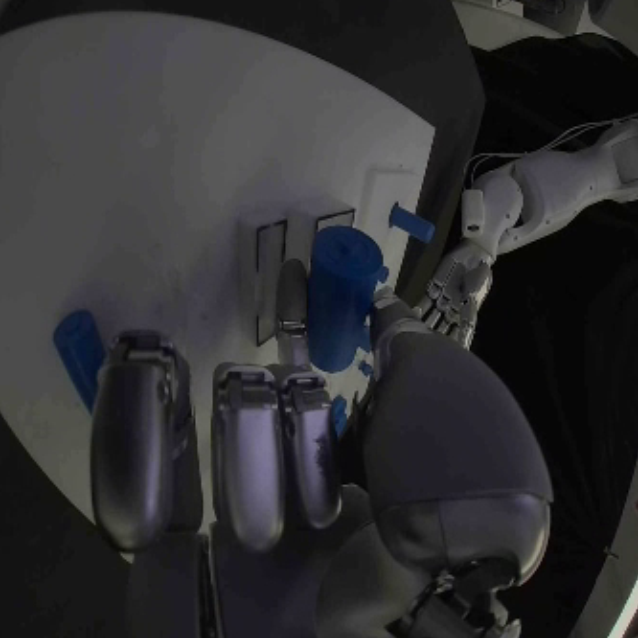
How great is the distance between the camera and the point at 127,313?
0.275ft

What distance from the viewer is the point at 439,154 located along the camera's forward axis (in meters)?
0.328

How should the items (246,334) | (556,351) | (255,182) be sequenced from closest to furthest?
(255,182) → (246,334) → (556,351)

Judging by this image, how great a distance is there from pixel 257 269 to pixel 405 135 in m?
0.187

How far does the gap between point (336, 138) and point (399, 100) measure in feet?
0.299

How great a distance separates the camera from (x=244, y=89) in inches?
3.49

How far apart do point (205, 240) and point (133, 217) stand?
33 millimetres

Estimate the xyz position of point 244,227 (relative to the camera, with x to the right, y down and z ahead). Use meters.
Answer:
(-0.036, -0.035, 0.118)

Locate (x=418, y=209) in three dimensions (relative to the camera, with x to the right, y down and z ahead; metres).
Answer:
(0.135, -0.123, 0.328)

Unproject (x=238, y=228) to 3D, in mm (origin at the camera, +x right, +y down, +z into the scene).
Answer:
(-38, -34, 115)

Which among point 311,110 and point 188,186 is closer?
point 188,186

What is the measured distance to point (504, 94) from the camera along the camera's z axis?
82.5 centimetres

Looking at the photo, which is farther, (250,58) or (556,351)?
(556,351)

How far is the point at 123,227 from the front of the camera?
0.239ft

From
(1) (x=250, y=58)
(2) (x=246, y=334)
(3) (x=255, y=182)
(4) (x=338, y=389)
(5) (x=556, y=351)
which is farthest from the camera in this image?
(5) (x=556, y=351)

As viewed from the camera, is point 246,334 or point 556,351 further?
point 556,351

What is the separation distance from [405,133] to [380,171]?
54 mm

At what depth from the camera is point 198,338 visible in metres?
0.118

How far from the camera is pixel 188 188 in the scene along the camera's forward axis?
0.088 metres

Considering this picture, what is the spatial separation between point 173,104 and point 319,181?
0.092 meters

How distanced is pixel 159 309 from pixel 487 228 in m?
0.454

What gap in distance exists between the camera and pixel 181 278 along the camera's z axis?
0.100m

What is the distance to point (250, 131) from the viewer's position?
9.9 cm
